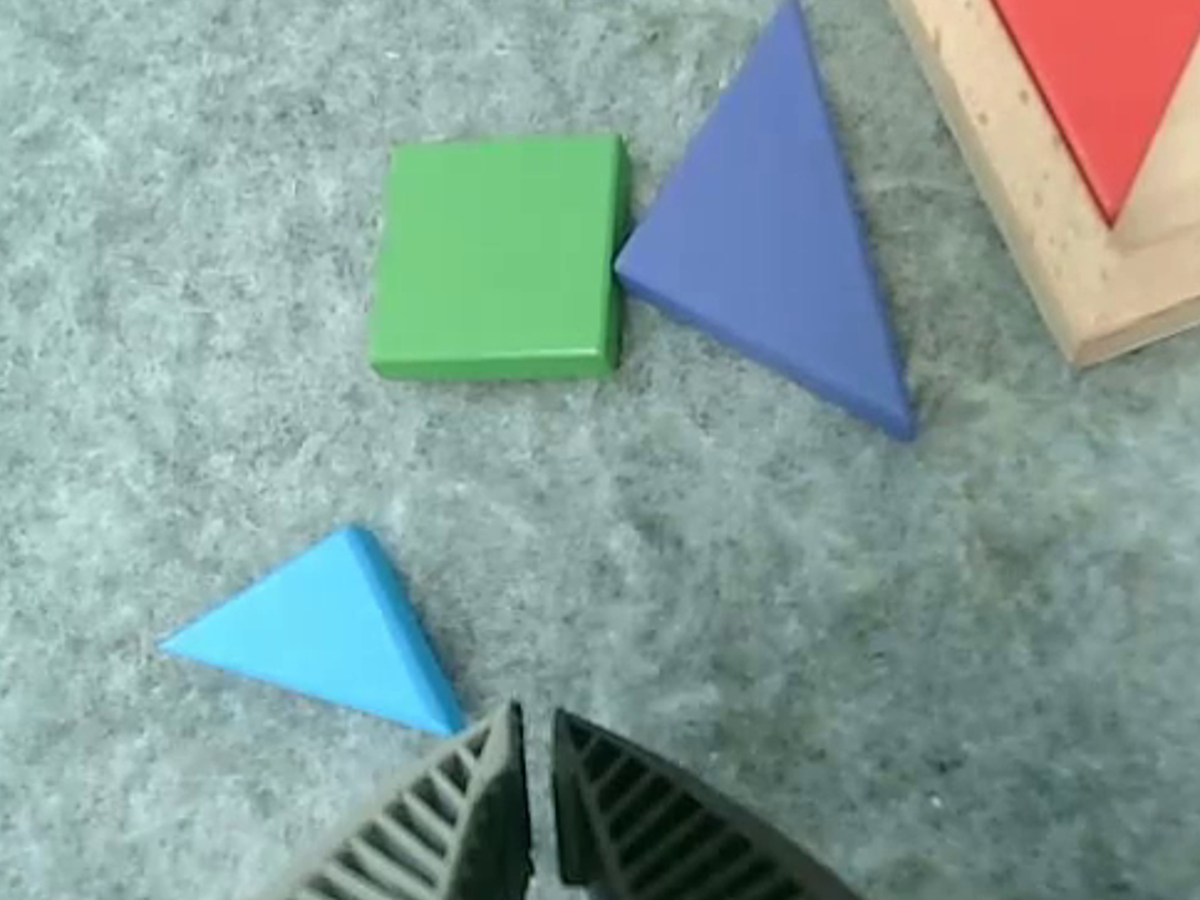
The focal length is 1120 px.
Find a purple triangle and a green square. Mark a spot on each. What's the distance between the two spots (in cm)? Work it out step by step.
Purple triangle: pixel (777, 224), depth ≈ 16.5 cm
Green square: pixel (497, 254), depth ≈ 17.1 cm
Offset across the image ≈ 4.2 cm
Depth offset = 17.1 − 16.5 = 0.6 cm
Distance = √(offset across the image² + depth offset²) = √(4.2² + 0.6²) = 4.2 cm
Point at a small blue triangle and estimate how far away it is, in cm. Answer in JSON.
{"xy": [321, 630], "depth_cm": 16.6}
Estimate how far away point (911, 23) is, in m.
0.17
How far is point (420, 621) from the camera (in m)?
0.17
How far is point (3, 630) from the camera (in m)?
0.18
